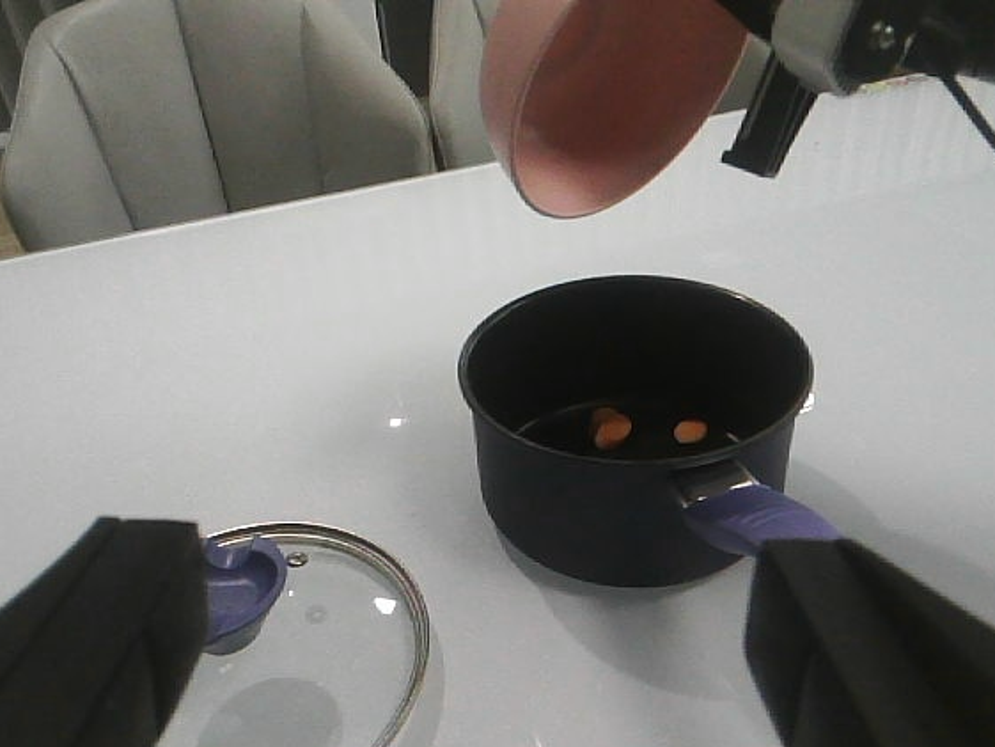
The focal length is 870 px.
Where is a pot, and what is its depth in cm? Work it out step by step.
Location: (650, 510)
Opposite edges: (478, 455), (802, 405)
Size in pixels = √((802 - 478)² + (455 - 405)²) = 328 px
Physical size ≈ 15.0 cm
Depth = focal length · physical size / size in pixels = 870 · 15.0 / 328 = 39.8 cm
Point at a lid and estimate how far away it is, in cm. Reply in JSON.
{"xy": [282, 717], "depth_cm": 38.0}
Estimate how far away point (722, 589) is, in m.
0.415
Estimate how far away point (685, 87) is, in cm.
40.7
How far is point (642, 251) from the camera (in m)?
0.722
